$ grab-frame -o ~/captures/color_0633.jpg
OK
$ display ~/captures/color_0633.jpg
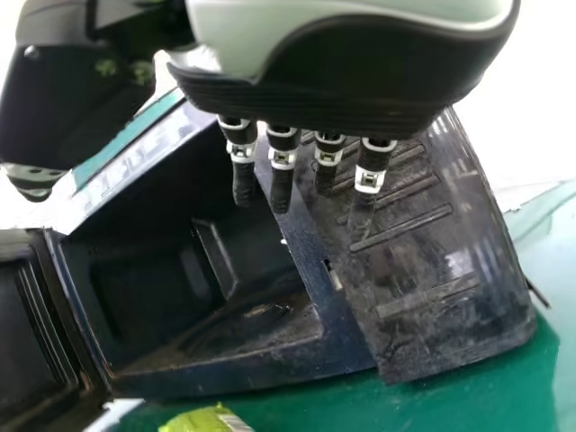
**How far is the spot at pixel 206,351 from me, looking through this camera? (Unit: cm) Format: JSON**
{"answer_cm": 33.2}

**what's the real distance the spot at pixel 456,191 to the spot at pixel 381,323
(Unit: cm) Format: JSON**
{"answer_cm": 9.6}

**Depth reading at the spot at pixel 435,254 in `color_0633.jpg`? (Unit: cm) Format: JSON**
{"answer_cm": 19.3}

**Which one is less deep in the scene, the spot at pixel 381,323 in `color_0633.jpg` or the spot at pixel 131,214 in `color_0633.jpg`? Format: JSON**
{"answer": "spot at pixel 381,323 in `color_0633.jpg`"}

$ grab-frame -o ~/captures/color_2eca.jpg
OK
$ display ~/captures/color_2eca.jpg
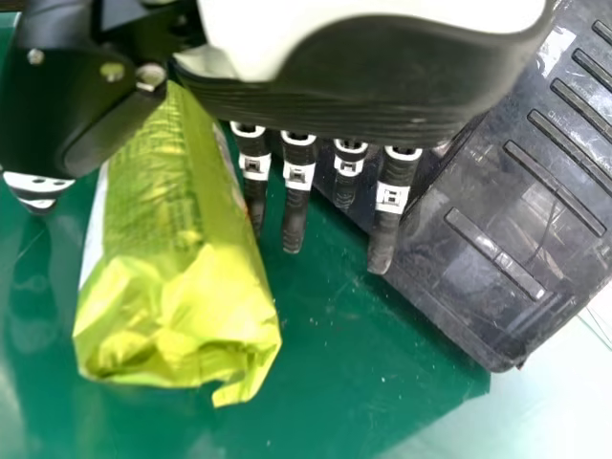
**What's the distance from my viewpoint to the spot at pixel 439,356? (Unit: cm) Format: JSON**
{"answer_cm": 20.0}

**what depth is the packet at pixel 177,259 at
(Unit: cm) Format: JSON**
{"answer_cm": 8.5}

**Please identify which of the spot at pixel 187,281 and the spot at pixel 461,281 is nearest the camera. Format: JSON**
{"answer": "spot at pixel 187,281"}

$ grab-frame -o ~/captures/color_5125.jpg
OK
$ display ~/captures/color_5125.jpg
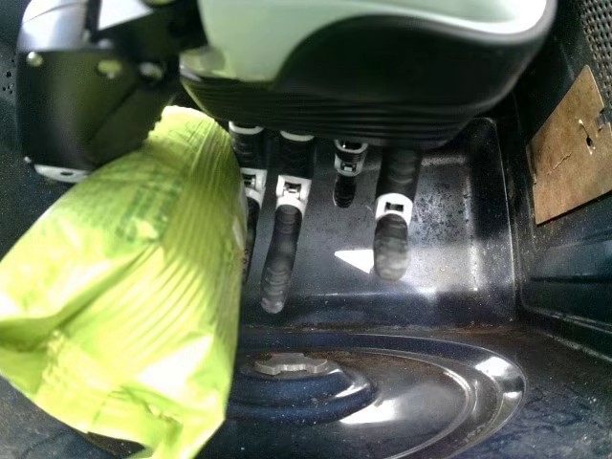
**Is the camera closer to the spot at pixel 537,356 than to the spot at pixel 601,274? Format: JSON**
{"answer": false}

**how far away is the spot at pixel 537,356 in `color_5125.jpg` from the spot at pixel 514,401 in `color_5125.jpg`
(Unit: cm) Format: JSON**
{"answer_cm": 5.8}

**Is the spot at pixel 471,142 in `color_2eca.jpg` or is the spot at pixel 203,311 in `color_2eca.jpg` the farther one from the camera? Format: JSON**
{"answer": "spot at pixel 471,142 in `color_2eca.jpg`"}

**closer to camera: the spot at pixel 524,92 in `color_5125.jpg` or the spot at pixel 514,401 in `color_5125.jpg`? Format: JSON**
{"answer": "spot at pixel 514,401 in `color_5125.jpg`"}

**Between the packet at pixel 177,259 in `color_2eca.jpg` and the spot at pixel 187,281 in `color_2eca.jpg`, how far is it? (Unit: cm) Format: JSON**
{"answer_cm": 0.6}

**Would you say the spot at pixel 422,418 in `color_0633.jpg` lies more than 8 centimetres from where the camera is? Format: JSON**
{"answer": true}

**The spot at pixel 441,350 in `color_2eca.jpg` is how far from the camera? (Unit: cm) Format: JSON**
{"answer_cm": 20.5}

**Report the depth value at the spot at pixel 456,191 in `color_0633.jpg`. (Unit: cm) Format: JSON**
{"answer_cm": 18.5}

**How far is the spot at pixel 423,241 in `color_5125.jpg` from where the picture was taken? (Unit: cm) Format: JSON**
{"answer_cm": 30.8}

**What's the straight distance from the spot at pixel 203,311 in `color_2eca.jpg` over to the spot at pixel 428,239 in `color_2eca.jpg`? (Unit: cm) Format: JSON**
{"answer_cm": 13.1}

